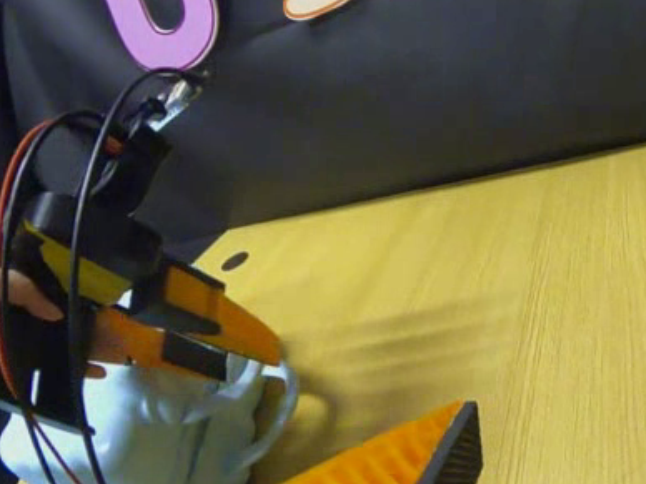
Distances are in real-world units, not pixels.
distance from the spot at [280, 74] to the spot at [452, 25] is roughly 28.7 centimeters
distance from the spot at [525, 375] to the spot at [601, 238] is roughly 20.8 centimeters
distance from the spot at [435, 296] to the spot at [458, 137] is roughly 30.6 centimeters
Weighing the spot at [458, 137] against the spot at [525, 375] for camera distance, the nearer is the spot at [525, 375].
Of the pair the spot at [293, 22] and the spot at [435, 296], the one farther out is the spot at [293, 22].
Of the spot at [452, 25] and the spot at [601, 238], the shallower in depth is the spot at [601, 238].
The spot at [280, 74] sits 81.4 centimeters from the camera.
